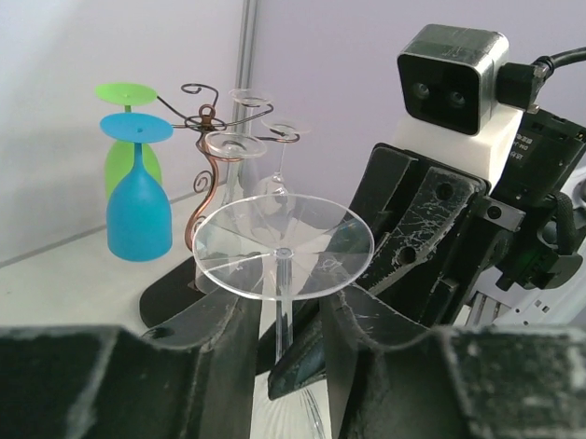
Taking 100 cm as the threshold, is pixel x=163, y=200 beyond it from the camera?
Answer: No
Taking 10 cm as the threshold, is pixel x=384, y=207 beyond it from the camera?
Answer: Yes
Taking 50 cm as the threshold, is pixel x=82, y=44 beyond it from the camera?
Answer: Yes
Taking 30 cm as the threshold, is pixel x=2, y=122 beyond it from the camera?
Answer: Yes
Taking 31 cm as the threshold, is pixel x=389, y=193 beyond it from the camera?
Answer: No
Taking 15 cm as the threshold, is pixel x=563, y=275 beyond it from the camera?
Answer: Yes
